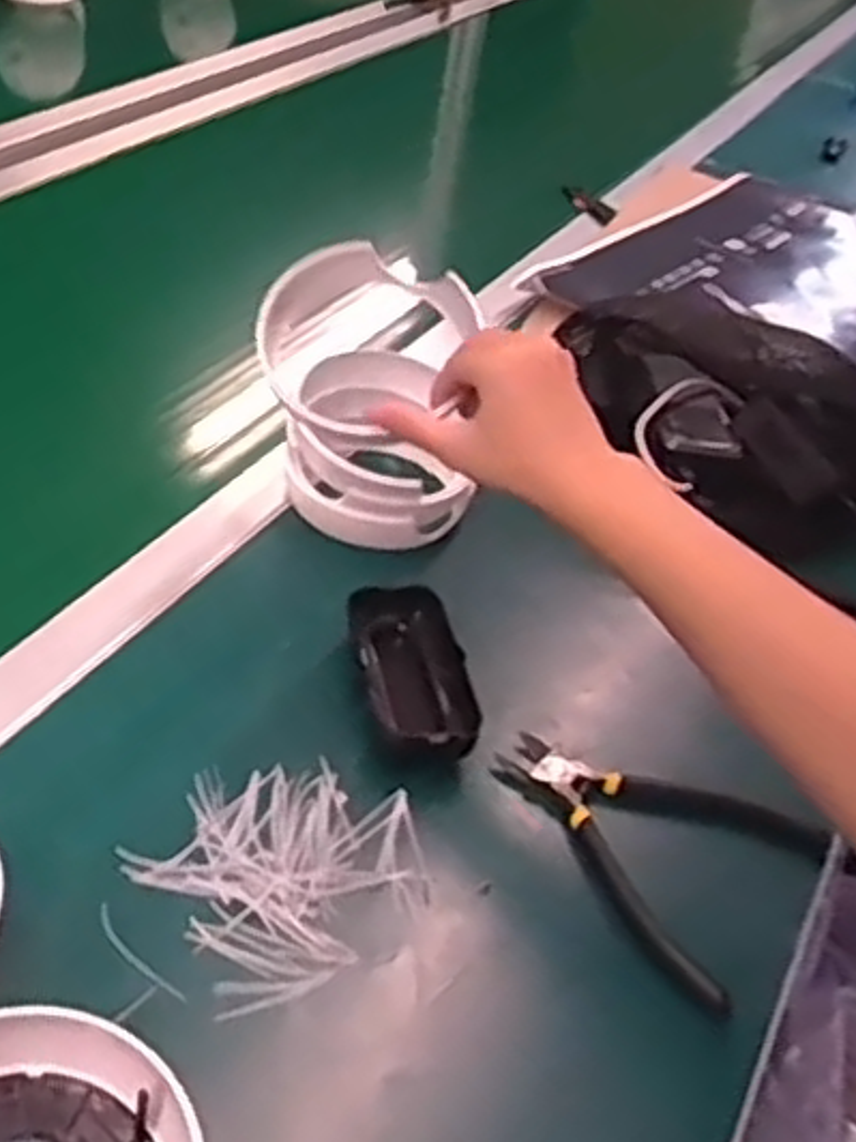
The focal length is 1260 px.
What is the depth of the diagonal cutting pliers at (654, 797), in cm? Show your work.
Edge pixels: (520, 735), (726, 1017)
Physical size across the view: about 16.3 cm
Size in pixels = sqrt((726 - 520)^2 + (1017 - 735)^2) = 349 px
Distance from the camera = focal length * physical size / size in pixels = 1260 * 16.3 / 349 = 58.8 cm
